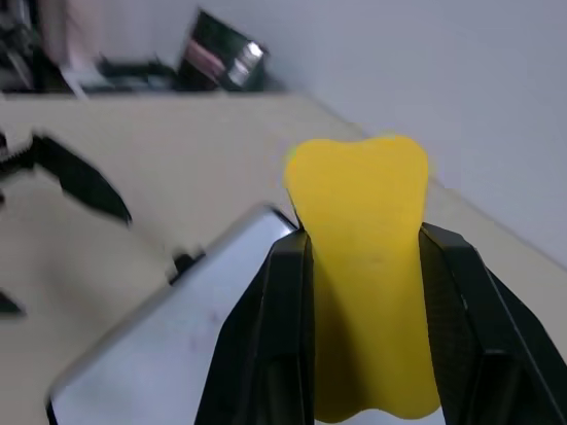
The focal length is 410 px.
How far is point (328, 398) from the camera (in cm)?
8.9
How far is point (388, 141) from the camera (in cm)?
10.0
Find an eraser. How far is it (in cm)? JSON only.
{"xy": [362, 277], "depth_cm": 9.1}
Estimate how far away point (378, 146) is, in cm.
10.0
